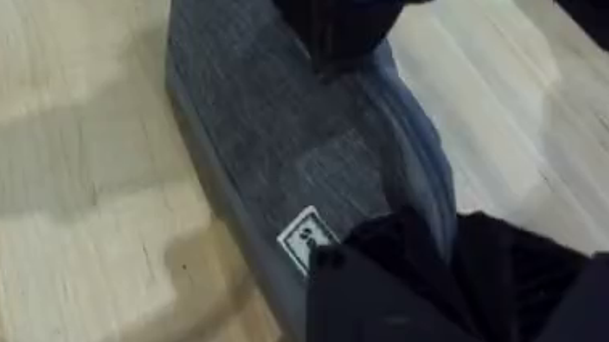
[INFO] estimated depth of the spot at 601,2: 406 mm
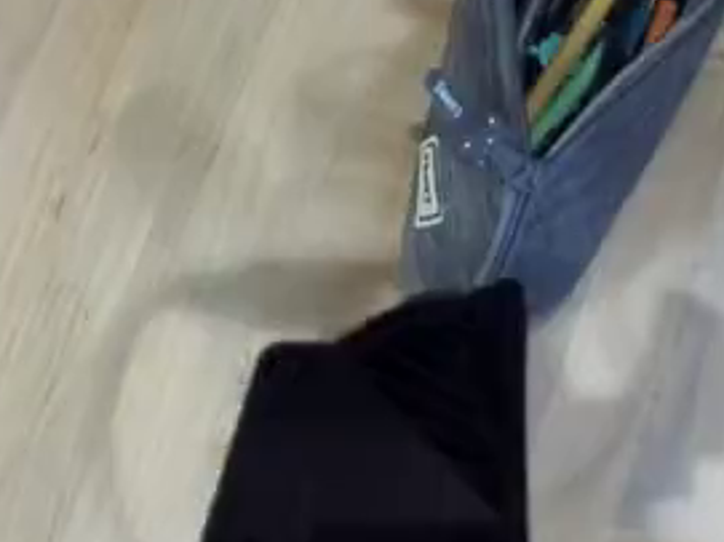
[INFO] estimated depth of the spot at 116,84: 467 mm
